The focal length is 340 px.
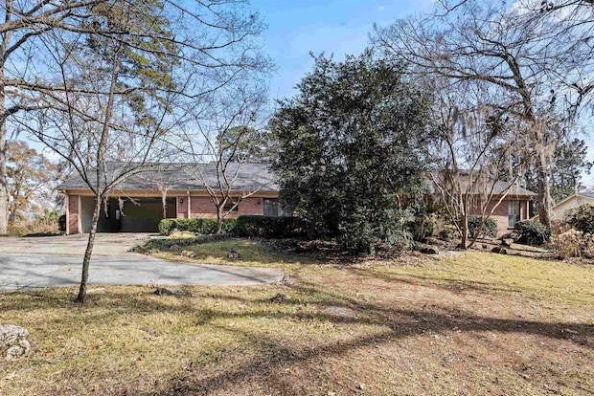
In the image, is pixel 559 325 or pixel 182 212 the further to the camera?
pixel 182 212

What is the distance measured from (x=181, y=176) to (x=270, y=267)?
1245 cm

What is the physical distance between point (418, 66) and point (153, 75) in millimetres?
7665

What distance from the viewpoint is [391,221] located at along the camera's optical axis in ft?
26.7

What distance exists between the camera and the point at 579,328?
407 cm

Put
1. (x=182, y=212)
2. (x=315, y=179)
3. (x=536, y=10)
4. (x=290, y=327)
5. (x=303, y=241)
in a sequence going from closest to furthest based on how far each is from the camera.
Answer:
(x=290, y=327), (x=536, y=10), (x=315, y=179), (x=303, y=241), (x=182, y=212)

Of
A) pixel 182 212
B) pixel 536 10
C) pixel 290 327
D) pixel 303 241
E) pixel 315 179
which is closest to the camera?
pixel 290 327

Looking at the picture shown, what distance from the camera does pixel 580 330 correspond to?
4.00 meters

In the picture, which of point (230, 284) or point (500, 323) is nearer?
point (500, 323)

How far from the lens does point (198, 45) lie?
194 inches

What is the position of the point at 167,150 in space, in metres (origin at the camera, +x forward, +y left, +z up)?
(5.64, 2.16, 0.79)

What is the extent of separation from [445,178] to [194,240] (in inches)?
315

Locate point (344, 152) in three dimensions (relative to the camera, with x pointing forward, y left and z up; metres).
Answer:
(8.29, -1.17, 1.12)

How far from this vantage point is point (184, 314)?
407 centimetres

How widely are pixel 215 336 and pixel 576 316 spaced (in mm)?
4735

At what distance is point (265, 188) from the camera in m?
17.7

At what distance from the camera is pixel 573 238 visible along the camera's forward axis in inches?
371

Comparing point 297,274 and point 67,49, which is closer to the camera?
point 67,49

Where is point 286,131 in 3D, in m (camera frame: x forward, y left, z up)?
(8.47, 0.25, 1.67)

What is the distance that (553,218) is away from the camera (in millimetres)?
12640

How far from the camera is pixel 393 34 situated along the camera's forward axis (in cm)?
1093

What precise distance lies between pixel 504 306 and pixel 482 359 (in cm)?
216

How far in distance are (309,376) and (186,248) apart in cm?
740
